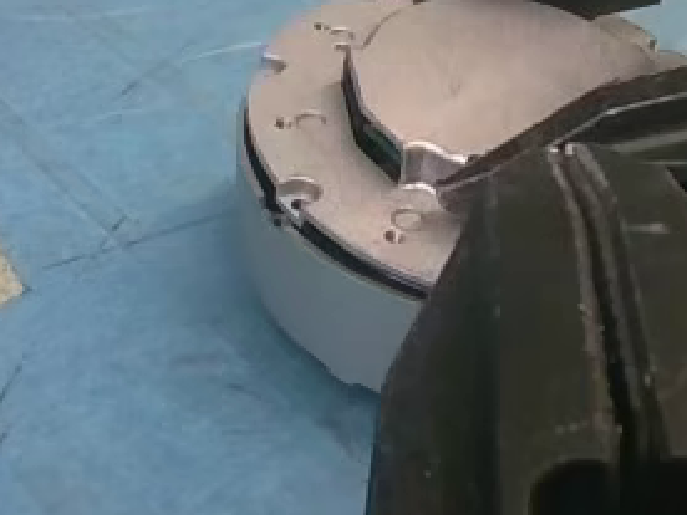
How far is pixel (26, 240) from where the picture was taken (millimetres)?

199 mm.

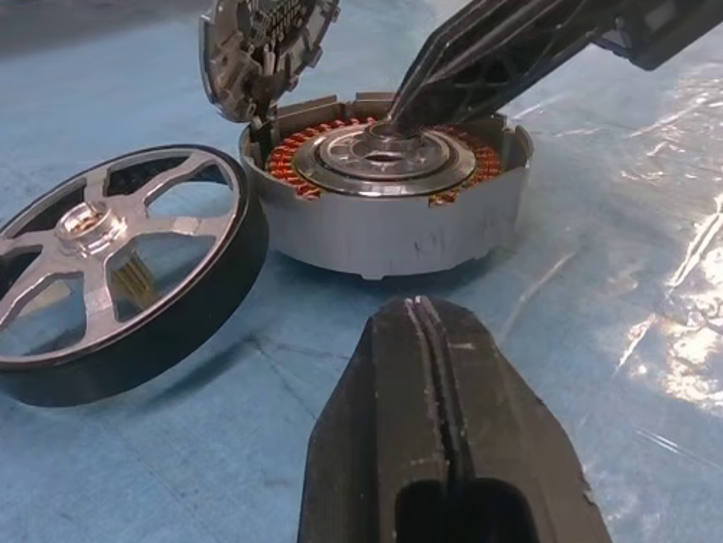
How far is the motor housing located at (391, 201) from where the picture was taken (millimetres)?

151 mm.

